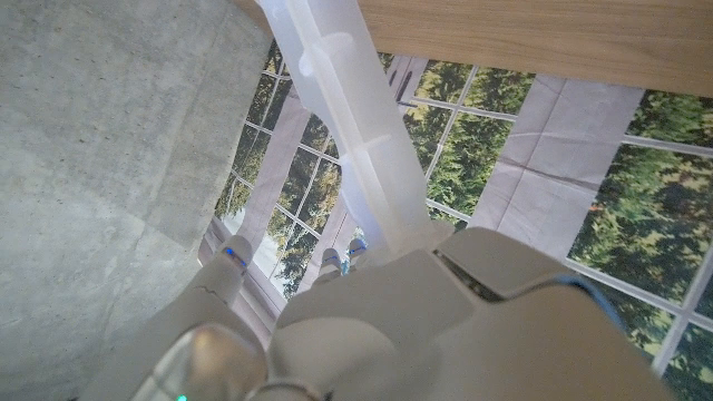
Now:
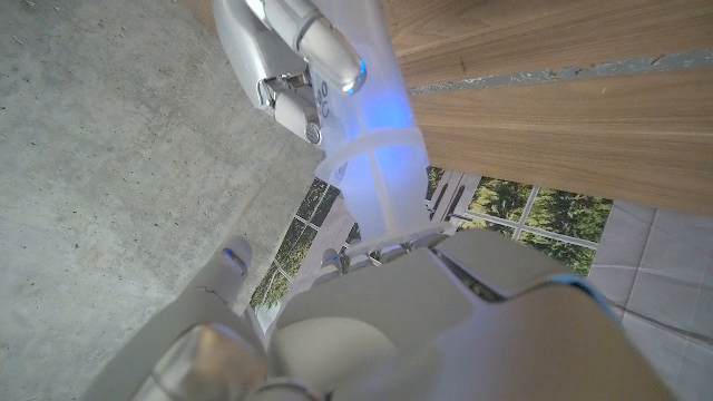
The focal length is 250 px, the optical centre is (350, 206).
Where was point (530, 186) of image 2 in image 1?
[471, 66]
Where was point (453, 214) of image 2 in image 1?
[401, 102]
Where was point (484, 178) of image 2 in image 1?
[430, 62]
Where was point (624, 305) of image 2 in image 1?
[525, 165]
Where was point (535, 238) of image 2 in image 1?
[468, 117]
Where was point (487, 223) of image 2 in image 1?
[430, 107]
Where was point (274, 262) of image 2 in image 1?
[232, 172]
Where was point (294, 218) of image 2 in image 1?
[245, 125]
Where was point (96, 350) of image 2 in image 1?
[62, 272]
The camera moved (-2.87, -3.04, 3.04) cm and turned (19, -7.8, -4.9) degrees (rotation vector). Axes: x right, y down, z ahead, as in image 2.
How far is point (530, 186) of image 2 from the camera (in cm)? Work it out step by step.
Match in image 1: (471, 66)
Lens distortion: small, but non-square pixels can throw off triangulation
Depth ≈ 52.7 cm
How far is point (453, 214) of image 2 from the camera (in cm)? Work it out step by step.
Match in image 1: (401, 102)
Lens distortion: small, but non-square pixels can throw off triangulation
Depth ≈ 60.5 cm
